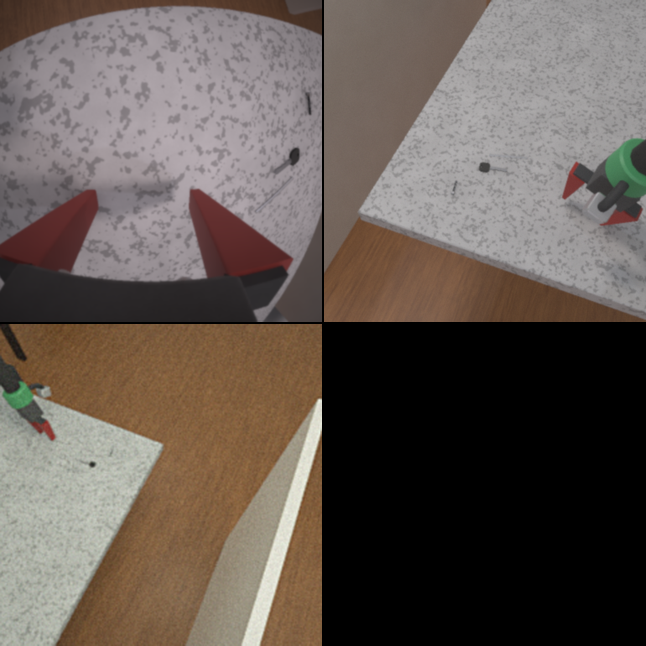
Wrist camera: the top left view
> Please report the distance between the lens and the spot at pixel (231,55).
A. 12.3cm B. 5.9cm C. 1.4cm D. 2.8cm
A. 12.3cm
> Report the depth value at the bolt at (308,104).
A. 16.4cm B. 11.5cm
A. 16.4cm
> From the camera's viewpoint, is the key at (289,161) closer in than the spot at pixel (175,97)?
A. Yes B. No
B. No
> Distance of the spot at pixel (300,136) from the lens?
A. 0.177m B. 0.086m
A. 0.177m
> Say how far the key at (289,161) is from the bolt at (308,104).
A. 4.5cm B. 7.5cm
B. 7.5cm
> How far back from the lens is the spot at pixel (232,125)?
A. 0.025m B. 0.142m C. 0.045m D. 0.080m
B. 0.142m
